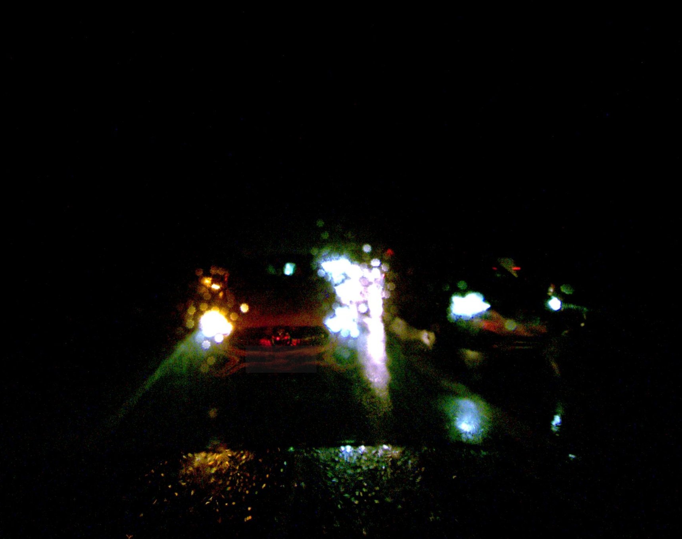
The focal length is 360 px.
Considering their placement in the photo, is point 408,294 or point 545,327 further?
point 408,294

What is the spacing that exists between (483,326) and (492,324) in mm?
121

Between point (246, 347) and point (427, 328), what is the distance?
3.30 m

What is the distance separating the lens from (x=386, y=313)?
26.9 feet

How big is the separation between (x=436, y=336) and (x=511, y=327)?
3.56 ft

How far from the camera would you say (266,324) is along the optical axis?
3862 millimetres

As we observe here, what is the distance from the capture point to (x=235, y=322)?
157 inches

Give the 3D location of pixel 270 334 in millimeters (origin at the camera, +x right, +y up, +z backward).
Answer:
(-738, -680, -3730)

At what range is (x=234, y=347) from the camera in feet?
11.9

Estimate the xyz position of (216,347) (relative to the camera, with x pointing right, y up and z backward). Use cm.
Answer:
(-137, -86, -388)

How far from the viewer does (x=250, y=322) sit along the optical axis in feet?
12.9

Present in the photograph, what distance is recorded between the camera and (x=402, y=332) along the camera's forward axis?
24.8ft

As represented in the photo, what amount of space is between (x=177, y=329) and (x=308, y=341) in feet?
15.3

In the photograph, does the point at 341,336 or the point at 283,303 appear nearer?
the point at 341,336

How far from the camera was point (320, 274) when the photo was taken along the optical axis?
5.53m

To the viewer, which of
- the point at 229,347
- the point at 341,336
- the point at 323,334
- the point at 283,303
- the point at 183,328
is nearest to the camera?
the point at 229,347

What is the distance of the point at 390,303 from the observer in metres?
7.67

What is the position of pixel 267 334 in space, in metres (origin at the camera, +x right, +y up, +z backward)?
(-0.76, -0.68, -3.70)

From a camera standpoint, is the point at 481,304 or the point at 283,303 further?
the point at 481,304

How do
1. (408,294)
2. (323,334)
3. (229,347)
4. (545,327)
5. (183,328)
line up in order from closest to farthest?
(229,347) → (323,334) → (545,327) → (408,294) → (183,328)

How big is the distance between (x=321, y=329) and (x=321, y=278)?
1.58 meters

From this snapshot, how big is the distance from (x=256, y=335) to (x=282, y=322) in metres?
0.35

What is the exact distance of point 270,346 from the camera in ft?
12.1
